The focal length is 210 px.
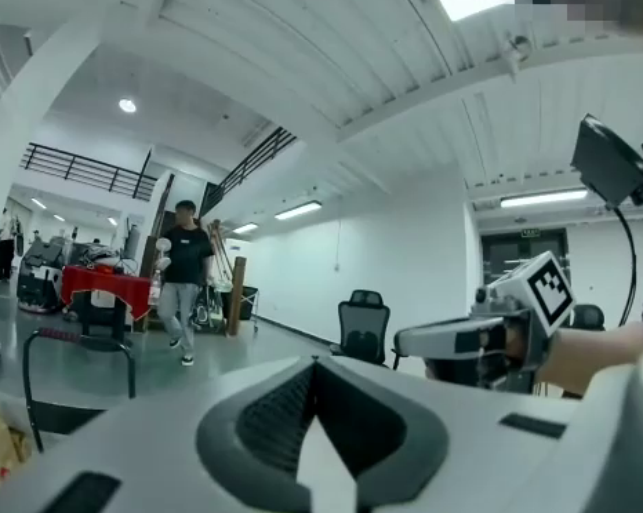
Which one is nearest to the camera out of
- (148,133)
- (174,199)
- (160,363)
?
(160,363)

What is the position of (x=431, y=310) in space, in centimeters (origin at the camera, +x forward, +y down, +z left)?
(222.3, 63.5, -127.4)

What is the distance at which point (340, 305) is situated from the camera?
1.991 m

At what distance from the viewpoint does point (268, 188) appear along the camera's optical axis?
321.8cm

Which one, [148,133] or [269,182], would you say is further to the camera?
[148,133]

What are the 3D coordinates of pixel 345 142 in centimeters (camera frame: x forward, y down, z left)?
(197.6, -117.7, -25.4)

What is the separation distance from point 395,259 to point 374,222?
67.4cm

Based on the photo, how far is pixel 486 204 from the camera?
3.110 m

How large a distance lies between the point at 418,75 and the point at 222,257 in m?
4.333

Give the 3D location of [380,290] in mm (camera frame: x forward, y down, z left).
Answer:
(2760, 462, -799)

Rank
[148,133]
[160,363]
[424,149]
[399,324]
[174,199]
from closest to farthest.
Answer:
[160,363], [424,149], [399,324], [148,133], [174,199]

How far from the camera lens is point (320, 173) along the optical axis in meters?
2.929

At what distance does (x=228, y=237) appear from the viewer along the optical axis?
5403 mm

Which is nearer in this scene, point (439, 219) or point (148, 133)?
point (439, 219)

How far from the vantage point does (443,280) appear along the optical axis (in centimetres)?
219.2

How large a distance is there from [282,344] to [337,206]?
8.235ft

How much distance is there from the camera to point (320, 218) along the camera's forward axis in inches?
153.56

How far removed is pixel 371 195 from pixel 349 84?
1.834 m

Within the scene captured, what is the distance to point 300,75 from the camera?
1405 mm

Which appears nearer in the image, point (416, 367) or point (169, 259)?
point (169, 259)

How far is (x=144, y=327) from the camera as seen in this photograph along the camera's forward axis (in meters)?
2.135

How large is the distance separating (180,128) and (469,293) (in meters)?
7.954

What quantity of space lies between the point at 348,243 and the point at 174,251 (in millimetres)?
2435
